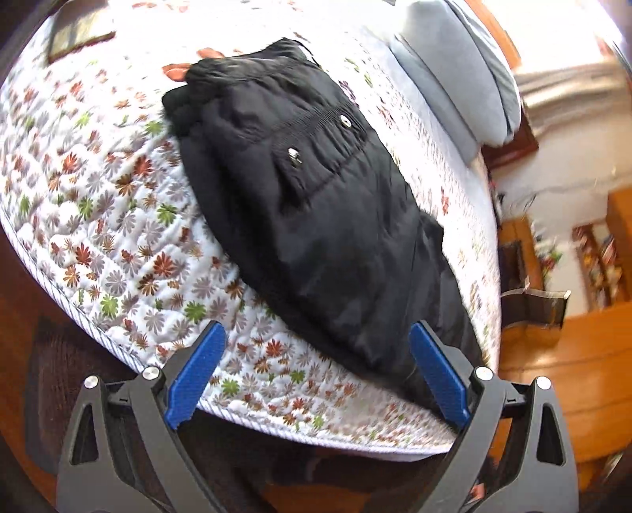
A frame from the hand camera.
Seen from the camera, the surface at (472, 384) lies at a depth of 0.063 meters.
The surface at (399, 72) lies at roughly 0.619 meters from the camera.
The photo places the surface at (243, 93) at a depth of 0.116 meters.
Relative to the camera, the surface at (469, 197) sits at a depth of 0.765 meters.
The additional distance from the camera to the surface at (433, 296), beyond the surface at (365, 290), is 0.080 meters.
